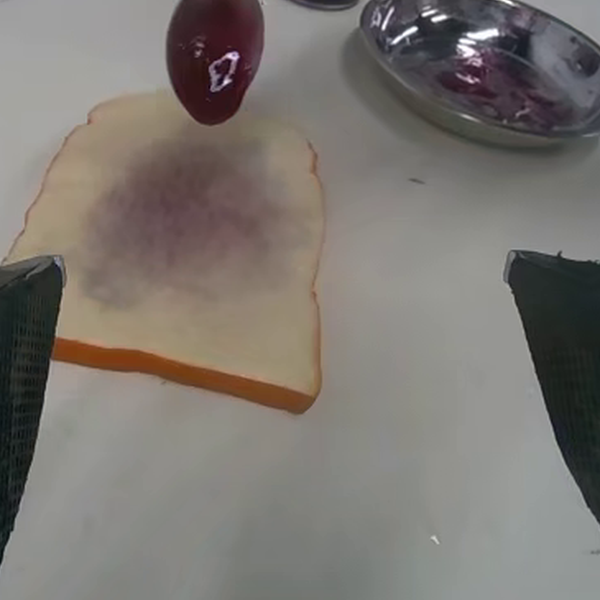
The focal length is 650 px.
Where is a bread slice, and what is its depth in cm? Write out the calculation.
Position in the image: (186, 224)
Edges: (30, 208), (316, 270)
Size in the image = sqrt((316 - 30)^2 + (270 - 208)^2) = 293 px
Actual size ≈ 10.3 cm
Distance from the camera = focal length * actual size / size in the image = 650 * 10.3 / 293 = 22.8 cm
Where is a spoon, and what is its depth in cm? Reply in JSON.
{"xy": [214, 38], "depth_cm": 18.5}
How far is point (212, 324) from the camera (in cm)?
20.5
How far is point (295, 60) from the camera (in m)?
0.342
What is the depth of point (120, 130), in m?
0.264
